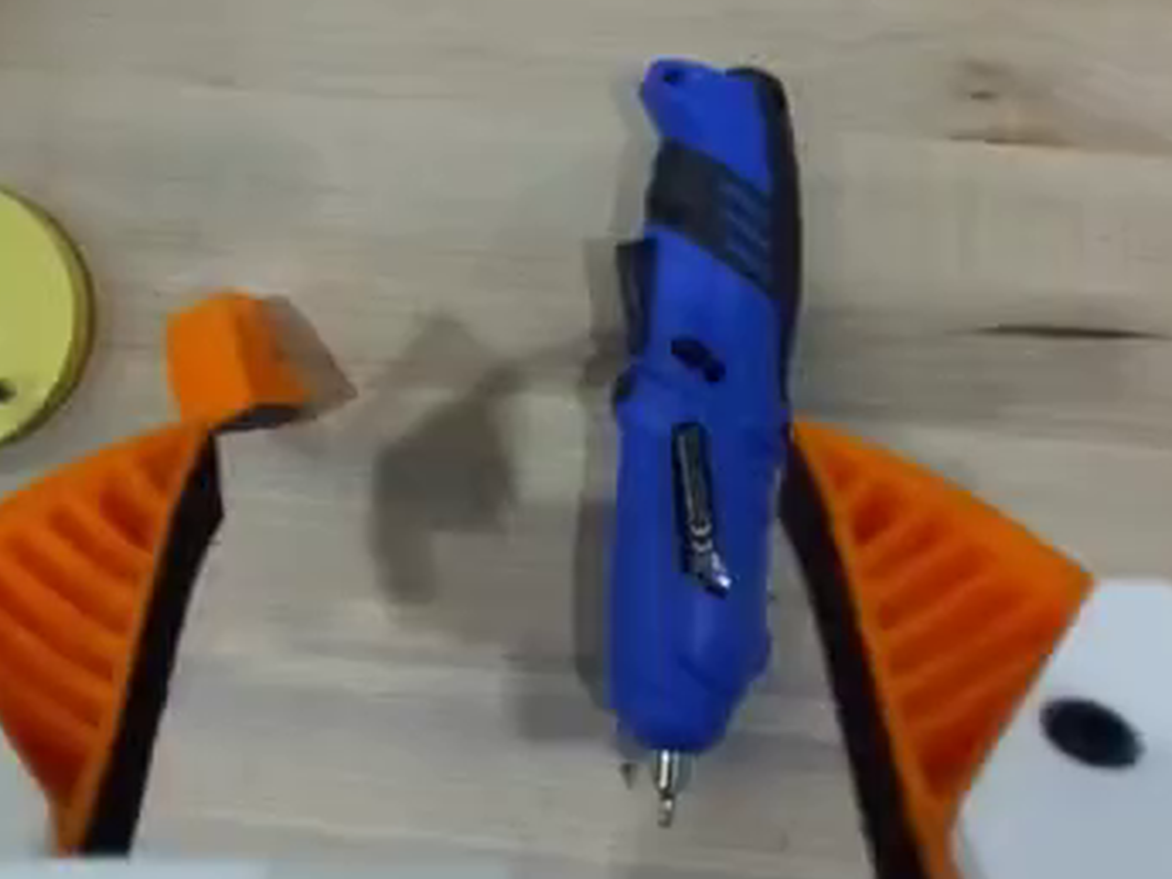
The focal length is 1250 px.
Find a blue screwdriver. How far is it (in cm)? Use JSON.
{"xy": [713, 257], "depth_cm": 36.4}
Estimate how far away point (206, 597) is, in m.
0.406
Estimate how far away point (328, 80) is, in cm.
40.7
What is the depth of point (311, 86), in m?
0.407
